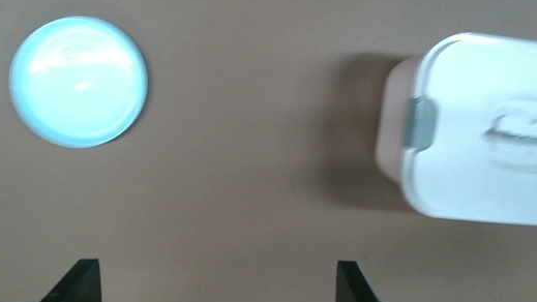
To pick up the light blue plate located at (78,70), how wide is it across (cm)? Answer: 19.0
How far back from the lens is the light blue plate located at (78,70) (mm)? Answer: 576
